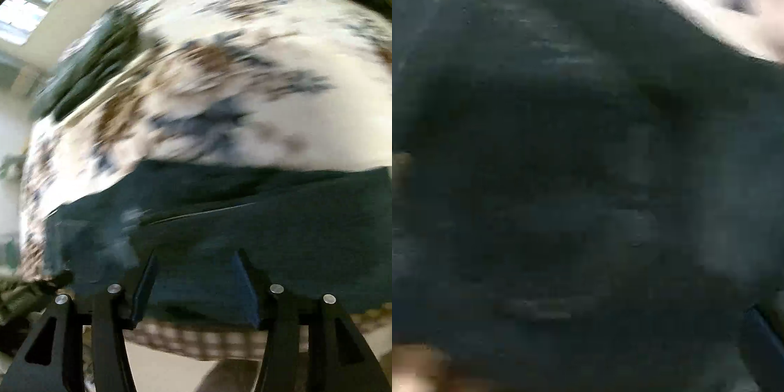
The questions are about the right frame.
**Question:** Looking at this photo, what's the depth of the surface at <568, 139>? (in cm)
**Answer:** roughly 15 centimetres

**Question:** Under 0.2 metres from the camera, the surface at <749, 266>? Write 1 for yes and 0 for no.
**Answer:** 1

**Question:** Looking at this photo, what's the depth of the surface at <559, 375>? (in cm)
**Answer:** roughly 14 centimetres

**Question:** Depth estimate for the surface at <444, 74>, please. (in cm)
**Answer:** roughly 14 centimetres

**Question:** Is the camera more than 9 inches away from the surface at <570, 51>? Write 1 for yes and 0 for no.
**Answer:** 0

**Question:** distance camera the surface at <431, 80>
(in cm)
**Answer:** roughly 14 centimetres

